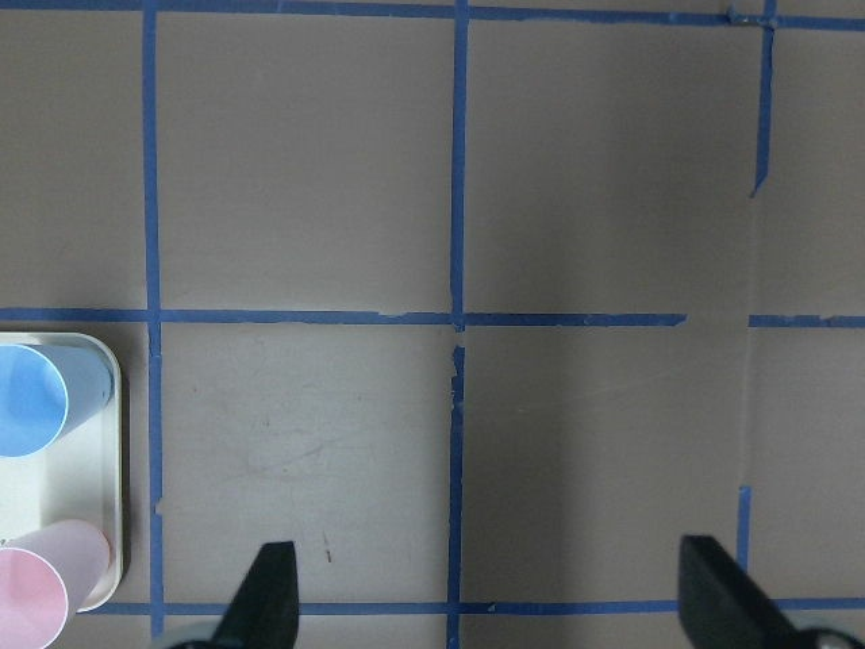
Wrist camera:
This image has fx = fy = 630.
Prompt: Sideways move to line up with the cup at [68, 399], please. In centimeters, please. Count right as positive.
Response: -26

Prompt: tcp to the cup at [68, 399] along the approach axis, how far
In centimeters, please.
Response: 25

